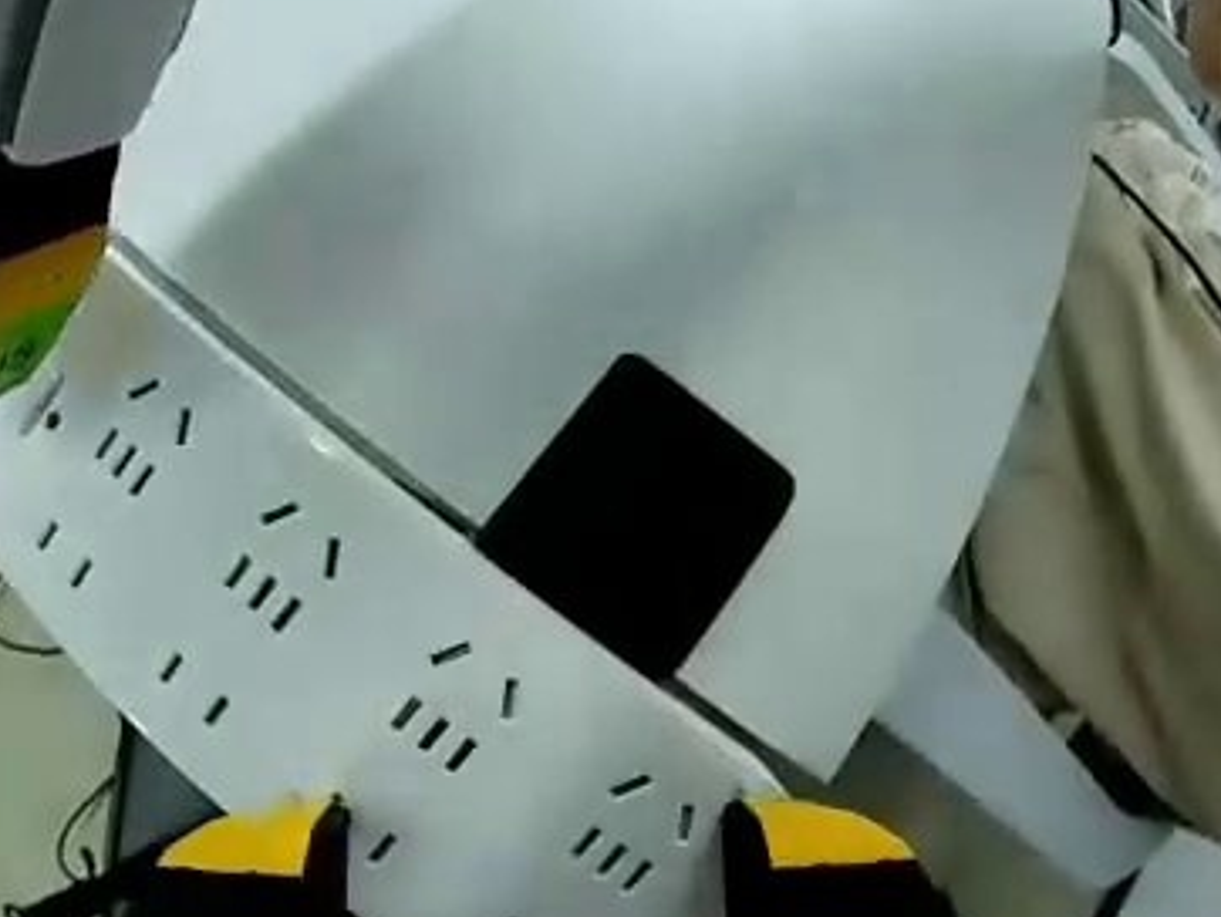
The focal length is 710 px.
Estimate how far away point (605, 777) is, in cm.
12.3
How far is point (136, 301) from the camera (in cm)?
13.8
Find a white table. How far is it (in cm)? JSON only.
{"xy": [710, 79], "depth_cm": 17.7}
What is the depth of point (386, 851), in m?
0.120
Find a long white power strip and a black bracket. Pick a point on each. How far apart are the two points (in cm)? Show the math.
Long white power strip: at (305, 598), depth ≈ 12.8 cm
Black bracket: at (632, 514), depth ≈ 14.7 cm
Gap across the image ≈ 6.6 cm
Depth gap = 14.7 - 12.8 = 1.9 cm
Straight-line distance = sqrt(gap across the image^2 + depth gap^2) = sqrt(6.6^2 + 1.9^2) = 6.9 cm
